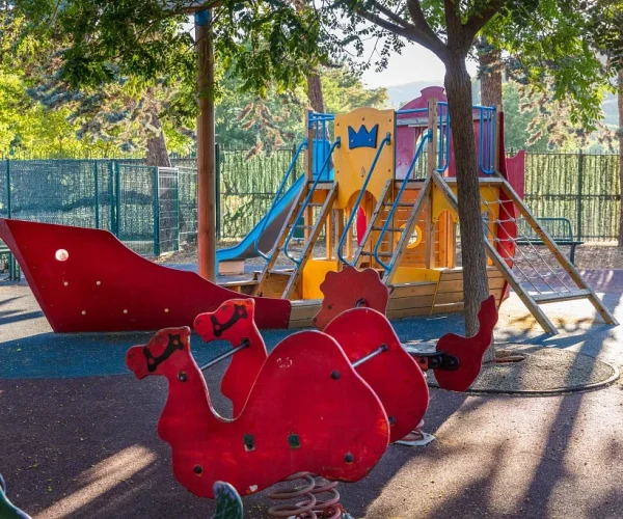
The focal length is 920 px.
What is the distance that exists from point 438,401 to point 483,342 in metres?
1.44

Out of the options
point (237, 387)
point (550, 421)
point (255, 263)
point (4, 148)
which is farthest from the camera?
point (4, 148)

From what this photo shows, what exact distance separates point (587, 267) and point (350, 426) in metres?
15.3

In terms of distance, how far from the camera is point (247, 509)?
4.69 metres

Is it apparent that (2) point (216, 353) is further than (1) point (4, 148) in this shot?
No

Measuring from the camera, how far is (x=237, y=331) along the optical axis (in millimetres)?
5098

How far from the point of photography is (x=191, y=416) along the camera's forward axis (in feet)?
14.6

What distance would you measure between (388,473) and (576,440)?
4.76ft

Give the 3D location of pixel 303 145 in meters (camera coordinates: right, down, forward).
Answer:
(-0.12, -1.73, 14.01)

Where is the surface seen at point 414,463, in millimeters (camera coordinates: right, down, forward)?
(609, 1202, 5410)

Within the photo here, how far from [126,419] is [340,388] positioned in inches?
109

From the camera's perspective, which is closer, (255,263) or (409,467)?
(409,467)

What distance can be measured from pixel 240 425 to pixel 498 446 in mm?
2107

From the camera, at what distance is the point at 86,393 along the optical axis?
7332mm

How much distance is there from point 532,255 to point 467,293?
13482 millimetres

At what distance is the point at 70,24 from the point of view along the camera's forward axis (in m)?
8.54

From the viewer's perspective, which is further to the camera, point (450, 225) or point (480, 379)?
point (450, 225)

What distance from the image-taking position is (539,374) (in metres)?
7.86

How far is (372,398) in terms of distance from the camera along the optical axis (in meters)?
4.15

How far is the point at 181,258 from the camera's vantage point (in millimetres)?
20594

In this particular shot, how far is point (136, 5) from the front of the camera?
27.5ft

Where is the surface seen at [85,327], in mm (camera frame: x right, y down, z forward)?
(-2431, 732, 9883)

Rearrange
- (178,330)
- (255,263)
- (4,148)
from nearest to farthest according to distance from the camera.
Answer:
(178,330)
(255,263)
(4,148)
